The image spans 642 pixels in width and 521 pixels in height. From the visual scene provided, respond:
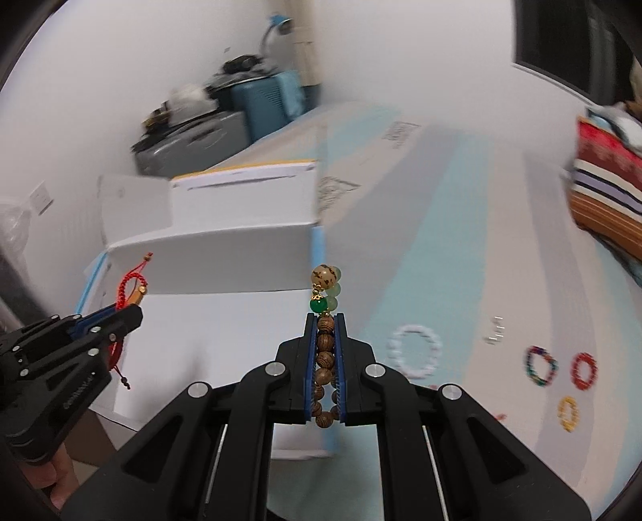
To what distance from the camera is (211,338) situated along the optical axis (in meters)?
0.31

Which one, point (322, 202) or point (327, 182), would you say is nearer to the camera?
point (322, 202)

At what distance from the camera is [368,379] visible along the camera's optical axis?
0.07 metres

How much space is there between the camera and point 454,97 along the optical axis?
2.698 ft

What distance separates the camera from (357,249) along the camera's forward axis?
424 mm

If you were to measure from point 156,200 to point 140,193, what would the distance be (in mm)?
57

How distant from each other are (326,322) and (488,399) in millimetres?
276

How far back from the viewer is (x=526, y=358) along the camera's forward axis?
0.25m

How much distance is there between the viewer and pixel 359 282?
1.215 feet

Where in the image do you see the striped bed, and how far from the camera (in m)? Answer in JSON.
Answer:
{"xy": [461, 241], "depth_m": 0.437}

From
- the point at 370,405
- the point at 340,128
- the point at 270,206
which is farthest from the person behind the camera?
the point at 340,128

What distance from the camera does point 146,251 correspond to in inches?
11.24

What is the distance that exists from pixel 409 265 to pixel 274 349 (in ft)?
0.81

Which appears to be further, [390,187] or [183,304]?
[390,187]

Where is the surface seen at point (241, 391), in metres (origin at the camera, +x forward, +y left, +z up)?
(0.063, 0.025, -0.038)

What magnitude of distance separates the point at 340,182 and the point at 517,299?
19.16 inches

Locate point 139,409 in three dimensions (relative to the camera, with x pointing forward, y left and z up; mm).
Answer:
(222, 264, -208)

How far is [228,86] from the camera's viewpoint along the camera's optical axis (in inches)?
31.78

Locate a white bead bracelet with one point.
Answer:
[415, 353]
